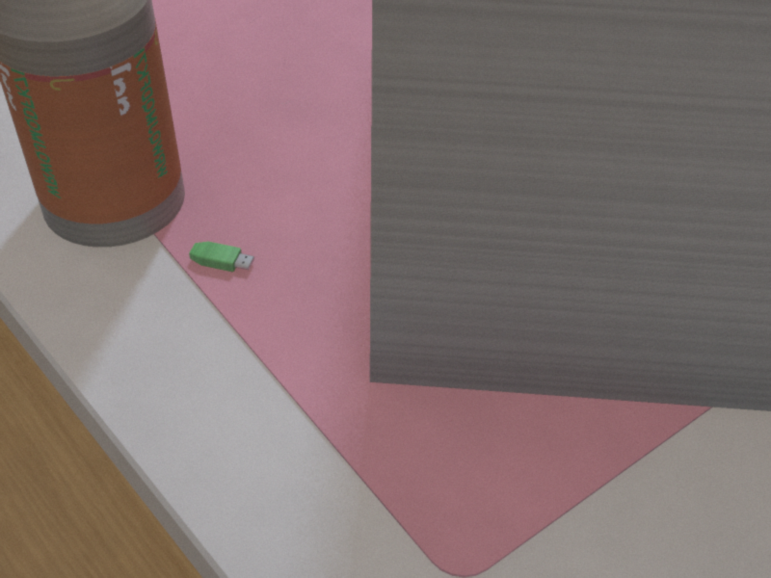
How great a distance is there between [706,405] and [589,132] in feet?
0.494

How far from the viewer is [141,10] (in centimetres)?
40.1

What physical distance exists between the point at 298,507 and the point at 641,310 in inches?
5.81

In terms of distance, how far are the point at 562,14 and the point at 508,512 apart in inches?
7.25

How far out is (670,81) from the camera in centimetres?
29.5

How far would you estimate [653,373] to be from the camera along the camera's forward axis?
0.393 m

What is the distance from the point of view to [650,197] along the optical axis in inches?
12.92

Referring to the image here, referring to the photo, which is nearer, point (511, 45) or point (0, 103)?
point (511, 45)

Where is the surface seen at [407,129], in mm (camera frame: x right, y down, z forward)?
(7, -51, 316)

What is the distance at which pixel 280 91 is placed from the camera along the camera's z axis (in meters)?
0.551

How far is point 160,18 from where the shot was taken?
600 millimetres

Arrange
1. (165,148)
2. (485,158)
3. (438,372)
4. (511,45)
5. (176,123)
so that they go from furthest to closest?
(176,123), (165,148), (438,372), (485,158), (511,45)

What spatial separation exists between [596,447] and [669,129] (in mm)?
140

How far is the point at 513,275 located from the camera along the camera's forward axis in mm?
360

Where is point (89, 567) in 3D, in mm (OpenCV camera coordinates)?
(-396, 373, 1327)

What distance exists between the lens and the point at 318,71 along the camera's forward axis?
0.565 metres

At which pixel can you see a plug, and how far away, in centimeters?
(220, 256), 45.2 centimeters

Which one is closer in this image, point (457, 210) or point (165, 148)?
point (457, 210)
